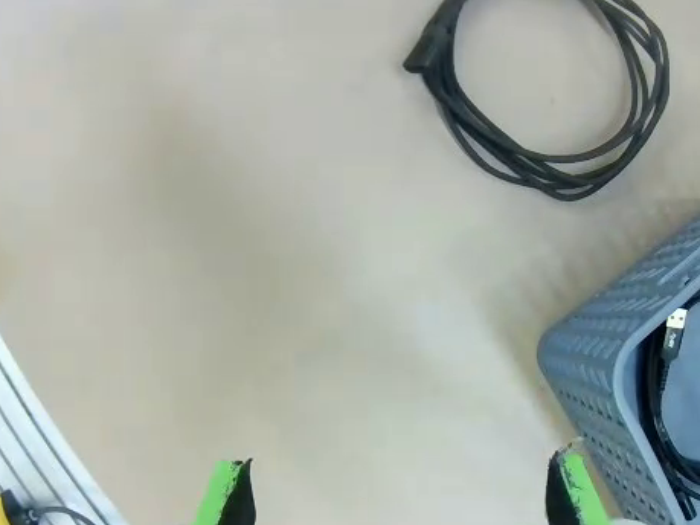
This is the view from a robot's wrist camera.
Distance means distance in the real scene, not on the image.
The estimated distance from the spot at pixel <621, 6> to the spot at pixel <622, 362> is 28 cm.
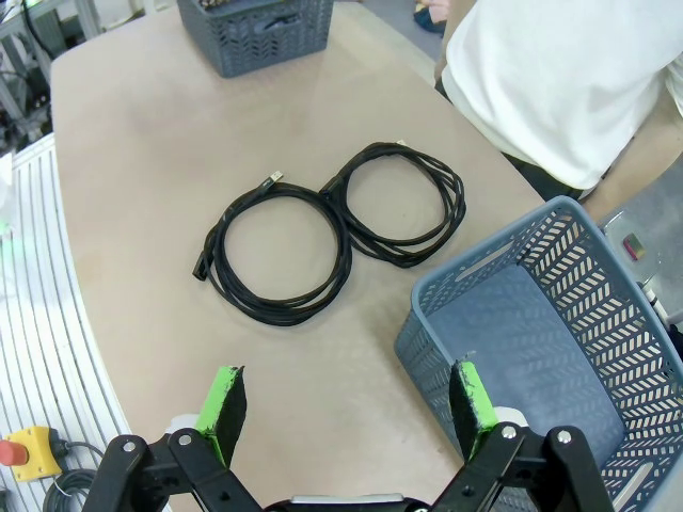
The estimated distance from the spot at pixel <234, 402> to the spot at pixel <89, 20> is 208 cm.
